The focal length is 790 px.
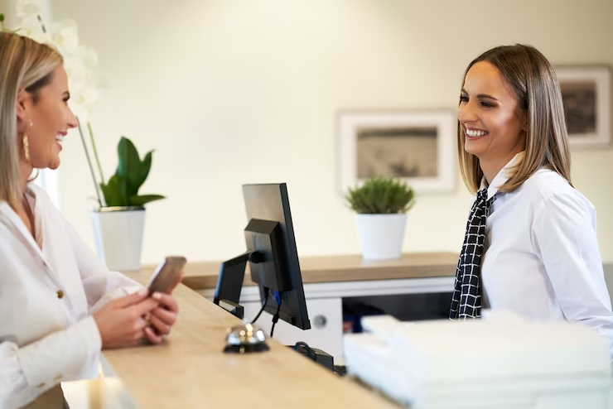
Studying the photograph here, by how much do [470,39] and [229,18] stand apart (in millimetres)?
1761

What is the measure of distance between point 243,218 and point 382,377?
433cm

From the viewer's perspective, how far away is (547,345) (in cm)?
106

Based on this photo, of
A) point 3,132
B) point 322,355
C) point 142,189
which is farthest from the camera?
point 142,189

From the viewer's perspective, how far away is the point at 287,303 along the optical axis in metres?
2.16

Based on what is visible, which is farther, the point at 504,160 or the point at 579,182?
the point at 579,182

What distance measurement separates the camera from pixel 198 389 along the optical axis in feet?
4.05

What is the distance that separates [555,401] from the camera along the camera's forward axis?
108 centimetres

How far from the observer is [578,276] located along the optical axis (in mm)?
2066

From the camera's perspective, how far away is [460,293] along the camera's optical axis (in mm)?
2365

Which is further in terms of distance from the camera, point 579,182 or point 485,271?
point 579,182

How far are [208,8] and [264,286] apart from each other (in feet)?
11.5

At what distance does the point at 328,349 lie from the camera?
9.85ft

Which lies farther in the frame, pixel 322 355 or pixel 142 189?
pixel 142 189

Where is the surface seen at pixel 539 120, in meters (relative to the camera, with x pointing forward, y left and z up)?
(2.27, -0.67, 0.24)

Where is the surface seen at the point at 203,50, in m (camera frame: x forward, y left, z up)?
(5.37, 0.70, 1.05)

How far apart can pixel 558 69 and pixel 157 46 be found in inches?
116

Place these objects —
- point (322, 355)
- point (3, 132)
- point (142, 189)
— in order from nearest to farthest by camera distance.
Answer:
point (3, 132), point (322, 355), point (142, 189)

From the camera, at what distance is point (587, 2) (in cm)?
597

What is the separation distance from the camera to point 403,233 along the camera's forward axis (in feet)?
10.8

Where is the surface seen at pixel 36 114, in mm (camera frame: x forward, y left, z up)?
(1794, 615, 205)

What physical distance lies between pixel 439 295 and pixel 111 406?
64.5 inches

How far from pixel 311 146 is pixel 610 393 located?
4.50 metres
